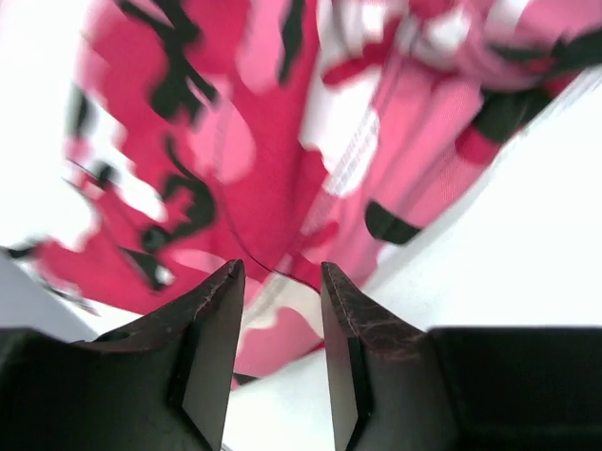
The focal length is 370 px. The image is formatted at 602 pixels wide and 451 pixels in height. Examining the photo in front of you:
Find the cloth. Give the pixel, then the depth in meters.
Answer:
(282, 122), 0.212 meters

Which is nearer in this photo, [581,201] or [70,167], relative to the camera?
[581,201]

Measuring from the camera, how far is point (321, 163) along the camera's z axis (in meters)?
0.216

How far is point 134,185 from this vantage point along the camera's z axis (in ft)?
0.889

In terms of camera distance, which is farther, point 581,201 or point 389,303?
point 389,303

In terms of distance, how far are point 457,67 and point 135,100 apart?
0.204 metres

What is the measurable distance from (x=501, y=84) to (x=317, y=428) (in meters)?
0.263

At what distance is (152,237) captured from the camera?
27.3cm

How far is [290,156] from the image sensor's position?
0.710 feet

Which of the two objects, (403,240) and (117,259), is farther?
(117,259)

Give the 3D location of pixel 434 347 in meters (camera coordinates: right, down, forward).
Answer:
(0.012, 0.011, 0.035)

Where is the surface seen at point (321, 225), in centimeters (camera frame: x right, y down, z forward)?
(1.2, 0.0, 21.9)

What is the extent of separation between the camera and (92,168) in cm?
28.2

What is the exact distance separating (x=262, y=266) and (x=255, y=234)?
22 mm

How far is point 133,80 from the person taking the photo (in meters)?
0.251

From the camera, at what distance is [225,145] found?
0.238 metres

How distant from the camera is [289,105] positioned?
209mm

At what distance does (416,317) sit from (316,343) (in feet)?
0.220
